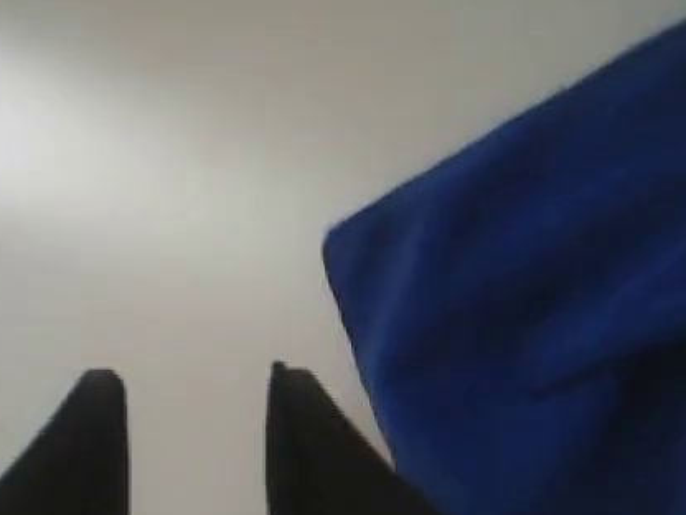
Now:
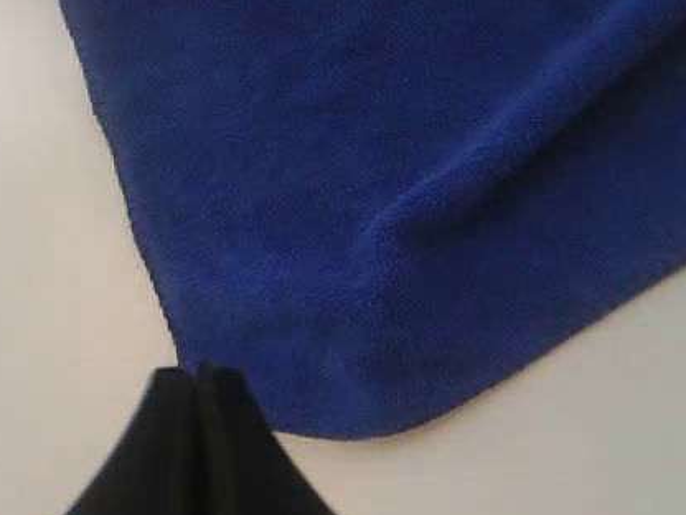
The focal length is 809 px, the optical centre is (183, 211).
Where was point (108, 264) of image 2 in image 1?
out of view
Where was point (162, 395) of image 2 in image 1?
on the gripper
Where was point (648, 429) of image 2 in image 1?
out of view
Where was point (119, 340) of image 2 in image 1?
out of view
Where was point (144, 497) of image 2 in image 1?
on the gripper
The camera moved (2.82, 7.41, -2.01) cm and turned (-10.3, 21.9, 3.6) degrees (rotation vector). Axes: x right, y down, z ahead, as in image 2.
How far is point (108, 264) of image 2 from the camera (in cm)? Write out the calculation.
In image 1: out of view, so can't triangulate
Depth by eye ≈ 29.1 cm
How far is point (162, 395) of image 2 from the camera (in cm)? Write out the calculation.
In image 1: it moves with the camera, so can't triangulate
Depth by eye ≈ 10.4 cm
